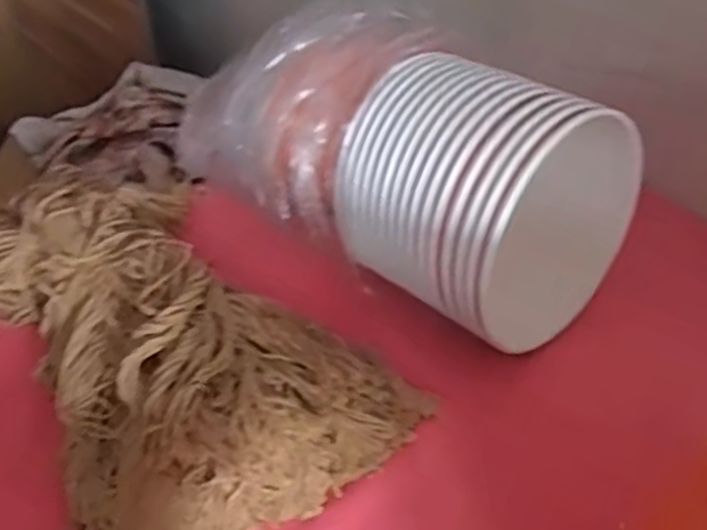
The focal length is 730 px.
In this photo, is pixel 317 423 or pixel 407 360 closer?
pixel 317 423

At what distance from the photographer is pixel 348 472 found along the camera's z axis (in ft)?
1.409

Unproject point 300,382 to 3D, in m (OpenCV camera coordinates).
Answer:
(-0.033, 0.073, 0.451)

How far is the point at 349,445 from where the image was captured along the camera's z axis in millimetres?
432

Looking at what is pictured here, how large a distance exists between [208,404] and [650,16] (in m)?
0.410

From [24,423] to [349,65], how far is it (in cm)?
30.9

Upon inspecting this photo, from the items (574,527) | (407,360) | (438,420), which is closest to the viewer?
(574,527)

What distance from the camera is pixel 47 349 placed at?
1.619 ft

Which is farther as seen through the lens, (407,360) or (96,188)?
(96,188)

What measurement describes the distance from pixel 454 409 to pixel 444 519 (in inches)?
2.96

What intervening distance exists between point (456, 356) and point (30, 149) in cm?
81.4

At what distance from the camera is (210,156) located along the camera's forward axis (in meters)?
0.572

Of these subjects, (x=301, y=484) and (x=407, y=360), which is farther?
(x=407, y=360)

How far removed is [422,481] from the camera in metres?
0.424

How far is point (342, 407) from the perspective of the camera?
0.438 meters

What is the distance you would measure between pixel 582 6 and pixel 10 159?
31.50 inches

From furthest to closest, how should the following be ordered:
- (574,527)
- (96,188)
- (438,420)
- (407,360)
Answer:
1. (96,188)
2. (407,360)
3. (438,420)
4. (574,527)

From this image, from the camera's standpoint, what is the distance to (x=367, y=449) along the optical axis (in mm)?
430

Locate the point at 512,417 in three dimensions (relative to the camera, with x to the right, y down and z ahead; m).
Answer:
(0.100, 0.096, 0.462)

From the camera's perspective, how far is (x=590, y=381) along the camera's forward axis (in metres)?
0.480

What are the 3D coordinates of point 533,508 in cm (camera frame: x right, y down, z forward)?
(10.1, 13.7, 41.2)

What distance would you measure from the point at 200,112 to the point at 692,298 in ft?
1.247

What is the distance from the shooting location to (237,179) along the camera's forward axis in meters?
0.569
